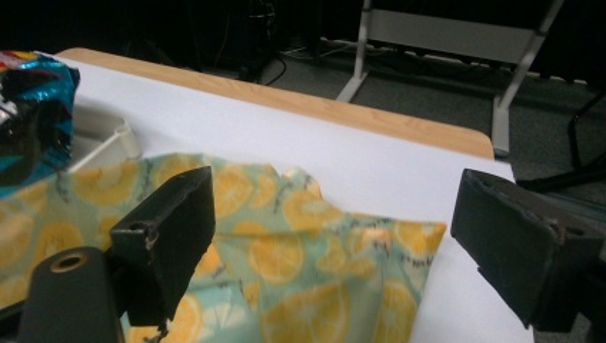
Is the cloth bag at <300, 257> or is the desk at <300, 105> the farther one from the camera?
desk
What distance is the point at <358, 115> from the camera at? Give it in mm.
466
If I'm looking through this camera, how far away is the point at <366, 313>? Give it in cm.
16.9
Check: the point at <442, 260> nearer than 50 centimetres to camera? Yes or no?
yes
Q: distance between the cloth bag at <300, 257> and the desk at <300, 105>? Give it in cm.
30.7
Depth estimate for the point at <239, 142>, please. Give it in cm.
38.8
